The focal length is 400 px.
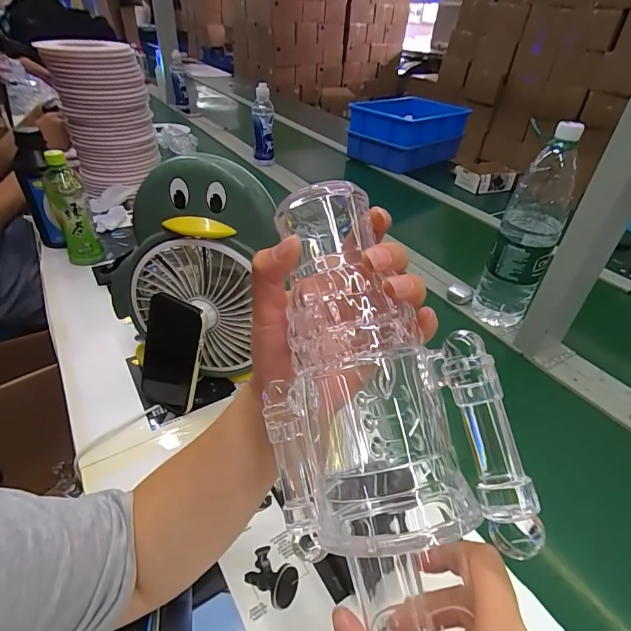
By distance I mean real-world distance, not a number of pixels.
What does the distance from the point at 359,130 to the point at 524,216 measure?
86.2 centimetres

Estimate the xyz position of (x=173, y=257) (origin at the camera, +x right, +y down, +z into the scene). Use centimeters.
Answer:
(-16.4, -6.7, 46.1)

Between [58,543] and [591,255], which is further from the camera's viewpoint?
[591,255]

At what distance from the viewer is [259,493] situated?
27.7cm

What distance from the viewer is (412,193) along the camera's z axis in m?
1.371

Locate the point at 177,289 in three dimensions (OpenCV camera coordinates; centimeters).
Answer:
(-16.8, -3.2, 48.5)

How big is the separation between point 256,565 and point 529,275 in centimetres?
56.4

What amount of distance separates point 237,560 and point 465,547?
0.270 meters

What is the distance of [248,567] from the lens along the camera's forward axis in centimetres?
38.1

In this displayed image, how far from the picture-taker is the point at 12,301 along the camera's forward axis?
3.363 feet

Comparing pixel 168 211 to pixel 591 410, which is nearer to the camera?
pixel 168 211

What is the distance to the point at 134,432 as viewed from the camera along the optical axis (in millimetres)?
489

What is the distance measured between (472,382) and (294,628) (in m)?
0.302

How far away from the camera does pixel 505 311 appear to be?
0.707 m

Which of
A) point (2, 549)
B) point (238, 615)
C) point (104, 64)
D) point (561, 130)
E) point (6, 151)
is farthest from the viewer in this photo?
point (6, 151)

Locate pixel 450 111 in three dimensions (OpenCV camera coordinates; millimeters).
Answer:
(441, -666, 1308)

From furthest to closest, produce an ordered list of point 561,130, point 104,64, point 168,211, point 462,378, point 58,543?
1. point 104,64
2. point 561,130
3. point 168,211
4. point 58,543
5. point 462,378

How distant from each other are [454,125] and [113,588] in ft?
4.849

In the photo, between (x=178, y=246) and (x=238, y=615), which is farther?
(x=178, y=246)

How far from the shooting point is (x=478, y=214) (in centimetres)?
121.1

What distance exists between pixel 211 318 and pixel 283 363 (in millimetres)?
260

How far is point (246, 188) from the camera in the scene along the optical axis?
41.9 centimetres

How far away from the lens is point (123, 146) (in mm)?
994
